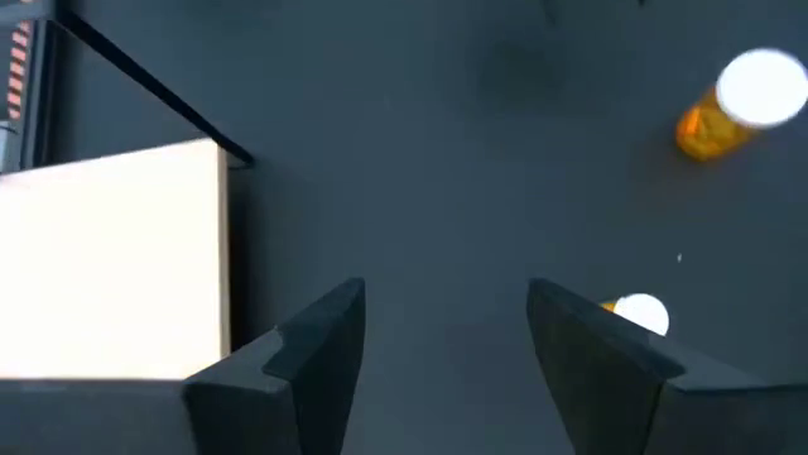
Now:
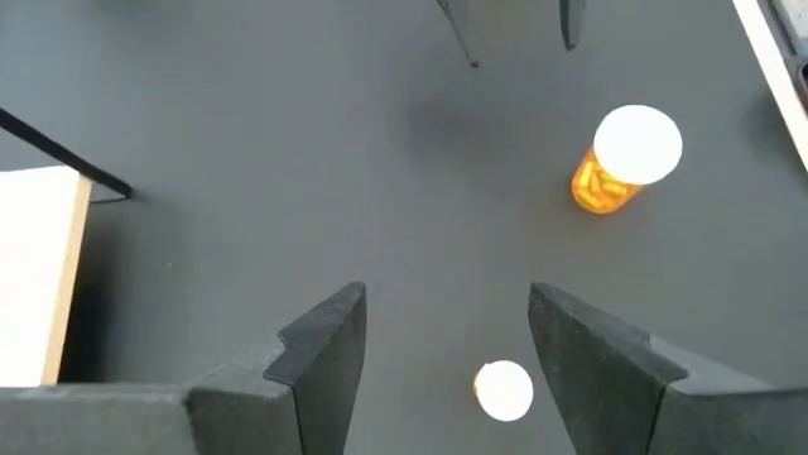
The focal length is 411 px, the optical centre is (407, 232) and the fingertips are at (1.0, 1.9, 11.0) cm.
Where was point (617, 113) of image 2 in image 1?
[739, 61]
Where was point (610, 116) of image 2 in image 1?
[731, 65]
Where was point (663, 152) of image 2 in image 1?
[787, 96]
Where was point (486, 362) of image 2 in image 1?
[620, 296]
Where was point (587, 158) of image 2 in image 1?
[696, 105]
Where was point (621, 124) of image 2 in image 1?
[743, 72]
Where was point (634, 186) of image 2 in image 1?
[746, 131]
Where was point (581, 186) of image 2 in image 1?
[687, 133]
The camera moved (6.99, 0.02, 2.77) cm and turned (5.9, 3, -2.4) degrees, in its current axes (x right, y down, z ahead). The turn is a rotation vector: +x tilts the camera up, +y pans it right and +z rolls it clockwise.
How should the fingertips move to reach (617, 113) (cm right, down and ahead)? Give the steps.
Match in image 1: (739, 61)
Lens distortion: small
Without the rotation = (739, 61) rotated by (-5.9, -3, 2.4) degrees = (700, 127)
Parallax in x = 700 − 617 = 83 px
Pixels from centre = 700 − 407 = 293 px
Depth = (focal length × move right − pixels from centre × move ahead) ÷ parallax = (411 × 6.99 − 293 × 2.77) ÷ 83 = (2872.89 − 811.61) ÷ 83 = 2061.28 ÷ 83 = 24.8 cm
Right of the camera ≈ 12.8 cm
Down from the camera ≈ -7.3 cm
Offset = (right, down, depth) − fingertips = (12.8, -7.3, 24.8) − (1.0, 1.9, 11.0) = (11.8, -9.2, 13.8) cm
Would closing now pinch that exact spot? no
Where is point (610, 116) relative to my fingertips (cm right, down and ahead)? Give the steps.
Match in image 1: (731, 65)
Lens distortion: small
Without the rotation = (731, 65) rotated by (-5.9, -3, 2.4) degrees = (693, 130)
Parallax in x = 693 − 610 = 83 px
Pixels from centre = 693 − 407 = 286 px
Depth = (focal length × move right − pixels from centre × move ahead) ÷ parallax = (411 × 6.99 − 286 × 2.77) ÷ 83 = (2872.89 − 792.22) ÷ 83 = 2080.67 ÷ 83 = 25.1 cm
Right of the camera = (x − centre x) × depth ÷ focal length = (610 − 407) × 25.1 ÷ 411 = 12.4 cm
Down from the camera = (y − centre y) × depth ÷ focal length = (116 − 232) × 25.1 ÷ 411 = -7.1 cm
Offset = (right, down, depth) − fingertips = (12.4, -7.1, 25.1) − (1.0, 1.9, 11.0) = (11.4, -9.0, 14.1) cm
Would closing now pinch that exact spot? no
